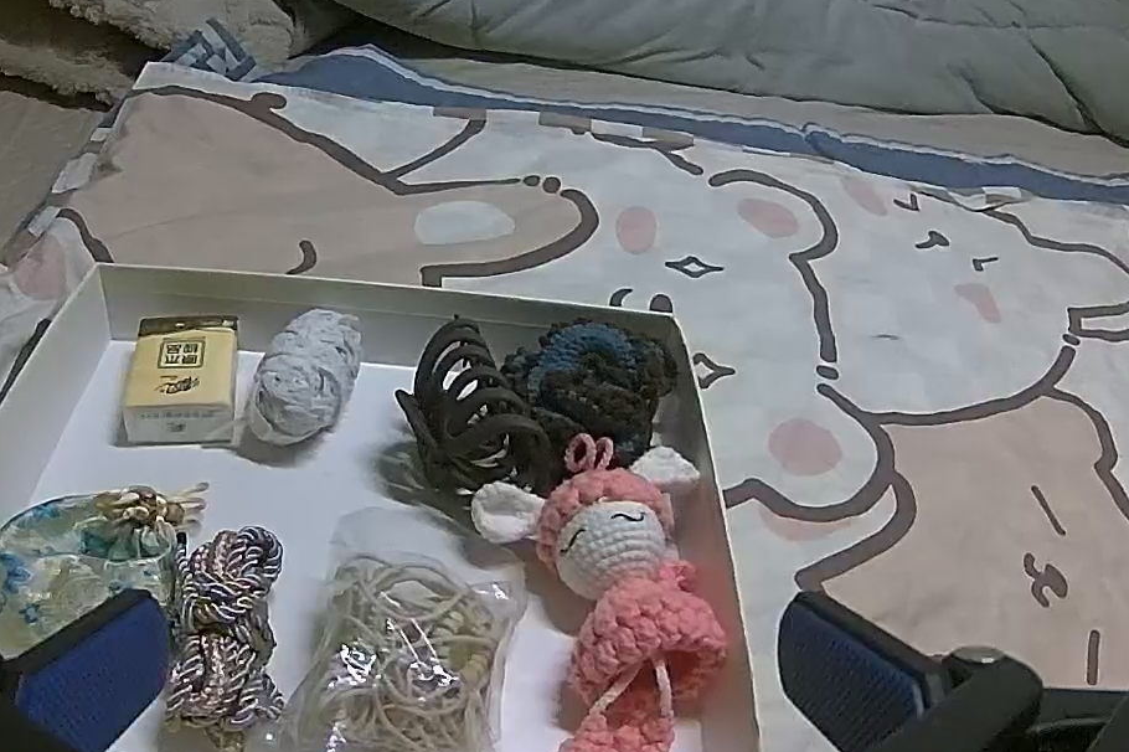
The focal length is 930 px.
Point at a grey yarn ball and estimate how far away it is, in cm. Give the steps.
Location: (305, 375)
Edge pixels: (283, 448), (325, 309)
Apparent span = √((325 − 283)² + (448 − 309)²) = 145 px
Real span ≈ 7.2 cm
Depth = focal length × real span ÷ apparent span = 930 × 7.2 ÷ 145 = 46.2 cm
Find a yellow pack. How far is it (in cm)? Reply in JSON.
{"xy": [181, 379], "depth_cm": 43.6}
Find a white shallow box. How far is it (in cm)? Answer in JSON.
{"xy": [67, 335], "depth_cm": 44.0}
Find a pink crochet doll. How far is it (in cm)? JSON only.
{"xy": [625, 596], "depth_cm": 34.5}
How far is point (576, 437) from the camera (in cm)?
41.7
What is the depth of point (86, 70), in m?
0.707
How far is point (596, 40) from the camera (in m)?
0.814
